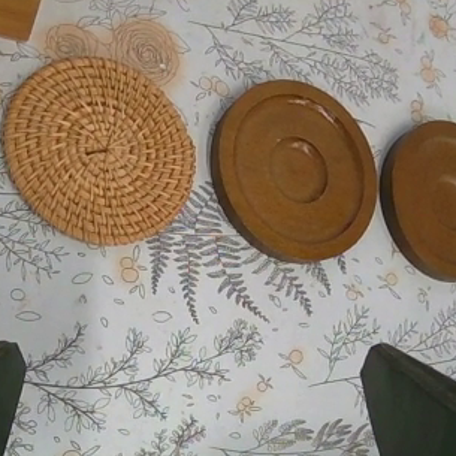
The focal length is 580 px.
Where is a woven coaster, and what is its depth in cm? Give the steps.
Pixel: (100, 150)
Opposite edges: (27, 79), (170, 222)
Apparent span = √((170 − 27)² + (222 − 79)²) = 202 px
Physical span ≈ 9.9 cm
Distance = focal length × physical span / apparent span = 580 × 9.9 / 202 = 28.4 cm
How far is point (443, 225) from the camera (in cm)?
38.2
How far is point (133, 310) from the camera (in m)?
0.295
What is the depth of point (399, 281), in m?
0.371
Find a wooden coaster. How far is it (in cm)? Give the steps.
Pixel: (293, 165)
Opposite edges: (271, 83), (316, 260)
Apparent span = √((316 − 271)² + (260 − 83)²) = 183 px
Physical span ≈ 10.6 cm
Distance = focal length × physical span / apparent span = 580 × 10.6 / 183 = 33.6 cm
